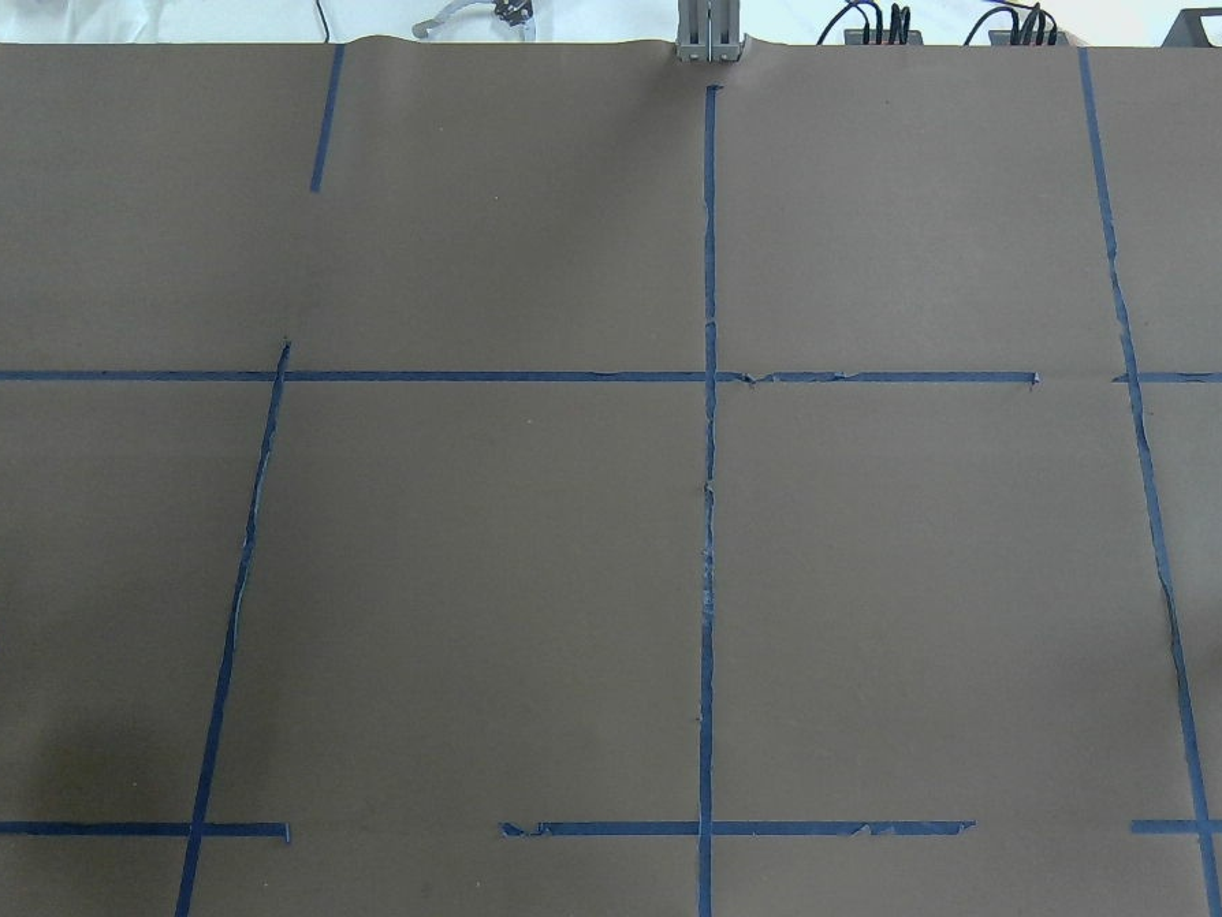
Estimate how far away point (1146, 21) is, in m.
1.186
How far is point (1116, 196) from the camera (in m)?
0.974
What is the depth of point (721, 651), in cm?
80.6
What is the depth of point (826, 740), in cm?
78.4
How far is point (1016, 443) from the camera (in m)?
0.877
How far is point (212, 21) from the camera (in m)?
1.190
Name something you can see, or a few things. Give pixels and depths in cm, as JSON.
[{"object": "aluminium frame post", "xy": [707, 30], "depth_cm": 99.1}]
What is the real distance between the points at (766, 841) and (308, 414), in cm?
55.8
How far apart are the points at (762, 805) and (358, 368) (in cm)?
54.1
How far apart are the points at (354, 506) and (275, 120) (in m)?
0.445
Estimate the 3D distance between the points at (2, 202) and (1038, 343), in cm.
103.3
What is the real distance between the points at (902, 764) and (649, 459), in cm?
34.1
